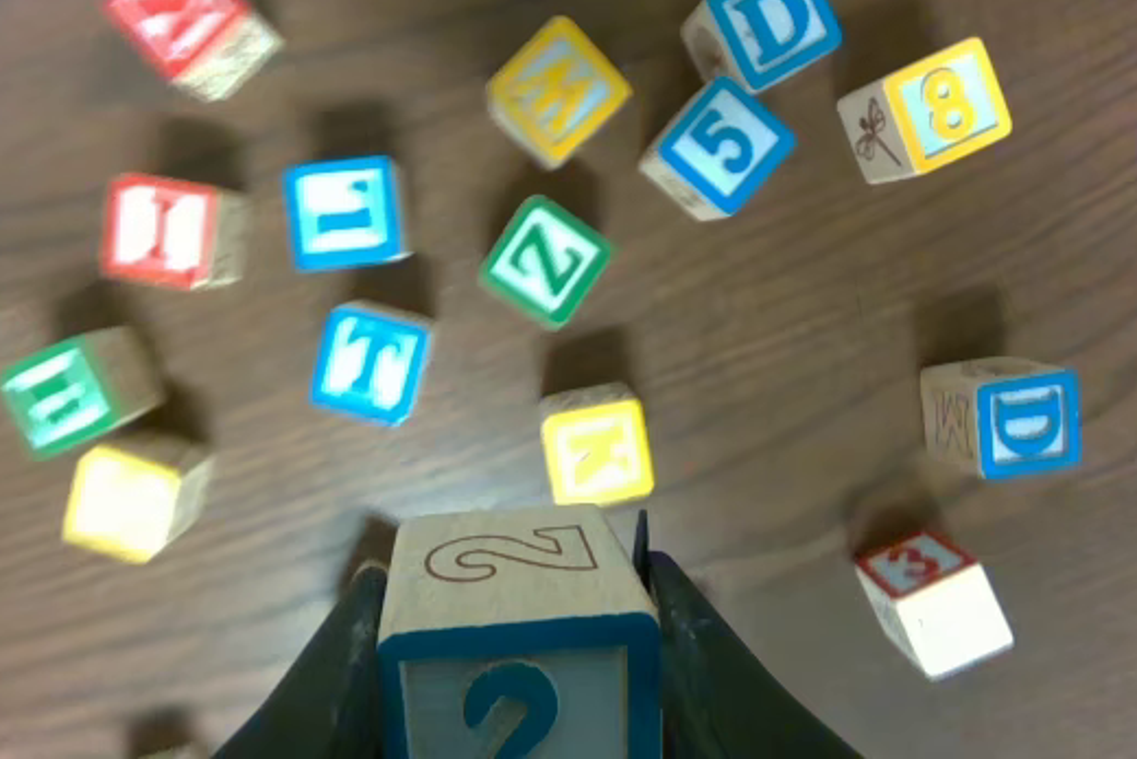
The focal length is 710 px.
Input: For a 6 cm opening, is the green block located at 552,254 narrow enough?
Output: yes
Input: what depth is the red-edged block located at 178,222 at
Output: 21.0 cm
